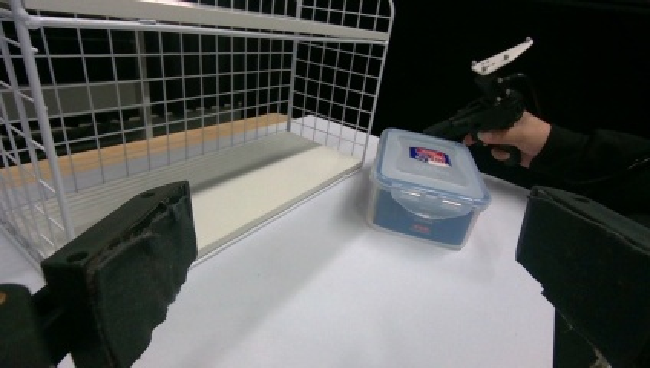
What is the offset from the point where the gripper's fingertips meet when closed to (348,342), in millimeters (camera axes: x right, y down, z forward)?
(8, 108, 127)

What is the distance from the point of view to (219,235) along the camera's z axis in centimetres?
30.9

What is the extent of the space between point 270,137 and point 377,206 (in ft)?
0.855

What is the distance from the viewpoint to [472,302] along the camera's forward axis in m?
0.296

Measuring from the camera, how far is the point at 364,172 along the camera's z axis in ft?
1.703

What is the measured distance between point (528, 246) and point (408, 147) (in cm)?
36.1

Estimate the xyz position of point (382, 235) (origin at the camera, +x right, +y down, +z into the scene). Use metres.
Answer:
(0.064, 0.057, 0.372)

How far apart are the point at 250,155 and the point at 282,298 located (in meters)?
0.253

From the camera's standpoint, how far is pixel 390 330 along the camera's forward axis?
0.841ft

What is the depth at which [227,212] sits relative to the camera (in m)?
0.341

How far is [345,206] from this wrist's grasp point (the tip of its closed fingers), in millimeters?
304

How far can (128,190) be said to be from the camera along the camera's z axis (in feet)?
1.143

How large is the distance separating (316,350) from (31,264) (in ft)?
0.765

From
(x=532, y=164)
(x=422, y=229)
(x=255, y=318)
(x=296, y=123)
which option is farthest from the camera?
(x=296, y=123)

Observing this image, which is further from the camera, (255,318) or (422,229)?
(422,229)

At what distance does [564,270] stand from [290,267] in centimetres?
25.0

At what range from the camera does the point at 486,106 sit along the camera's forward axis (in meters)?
0.477

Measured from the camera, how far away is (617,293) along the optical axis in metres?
0.063

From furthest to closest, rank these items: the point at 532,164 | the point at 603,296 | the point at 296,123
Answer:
the point at 296,123 → the point at 532,164 → the point at 603,296

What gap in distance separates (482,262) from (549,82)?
537 millimetres

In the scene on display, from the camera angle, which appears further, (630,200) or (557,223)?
(630,200)

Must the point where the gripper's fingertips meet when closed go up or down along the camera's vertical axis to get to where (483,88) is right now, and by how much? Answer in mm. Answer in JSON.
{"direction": "up", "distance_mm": 145}

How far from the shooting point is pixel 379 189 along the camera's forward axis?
35.2cm

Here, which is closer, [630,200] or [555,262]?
[555,262]

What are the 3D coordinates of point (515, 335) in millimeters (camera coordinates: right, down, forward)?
(156, 123, 269)

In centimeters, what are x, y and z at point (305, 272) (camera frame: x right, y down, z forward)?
(-1.7, 7.9, 30.0)

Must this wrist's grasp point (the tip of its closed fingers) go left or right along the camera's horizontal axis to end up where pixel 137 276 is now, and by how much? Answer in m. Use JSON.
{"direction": "left", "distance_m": 0.045}
